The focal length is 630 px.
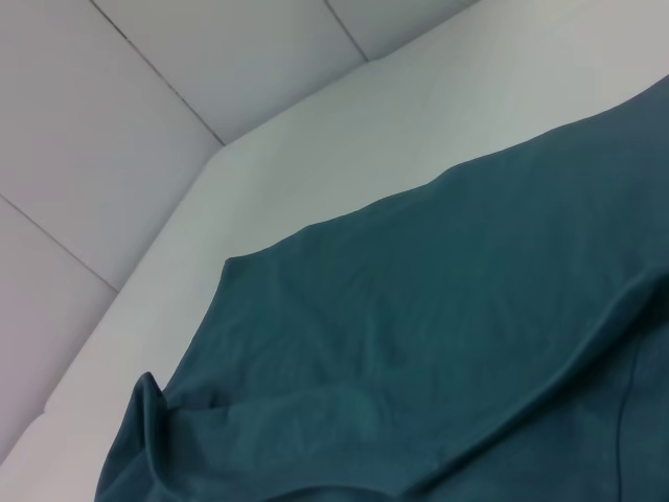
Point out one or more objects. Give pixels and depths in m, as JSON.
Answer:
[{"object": "pale panelled wall", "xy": [127, 137], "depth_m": 1.101}]

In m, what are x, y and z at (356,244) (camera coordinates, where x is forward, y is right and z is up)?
(0.606, 0.016, 0.009)

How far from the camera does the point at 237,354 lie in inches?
23.89

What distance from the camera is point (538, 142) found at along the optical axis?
1.728 ft

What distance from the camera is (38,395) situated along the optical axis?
2.971ft

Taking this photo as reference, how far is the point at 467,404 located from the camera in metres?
0.378

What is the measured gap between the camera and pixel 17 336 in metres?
0.901

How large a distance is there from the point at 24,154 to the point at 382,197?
2.005ft

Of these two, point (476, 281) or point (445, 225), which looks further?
point (445, 225)

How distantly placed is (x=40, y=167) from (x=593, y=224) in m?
0.843

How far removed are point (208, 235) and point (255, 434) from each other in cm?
47.7

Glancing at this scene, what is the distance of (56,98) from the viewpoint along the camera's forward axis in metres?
1.016

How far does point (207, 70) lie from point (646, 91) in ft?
2.708

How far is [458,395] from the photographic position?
15.27 inches

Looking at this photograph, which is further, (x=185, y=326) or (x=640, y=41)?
(x=185, y=326)

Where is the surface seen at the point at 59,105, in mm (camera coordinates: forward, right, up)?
(1018, -447, 237)

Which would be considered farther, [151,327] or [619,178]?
[151,327]

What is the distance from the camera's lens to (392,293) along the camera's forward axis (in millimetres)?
511
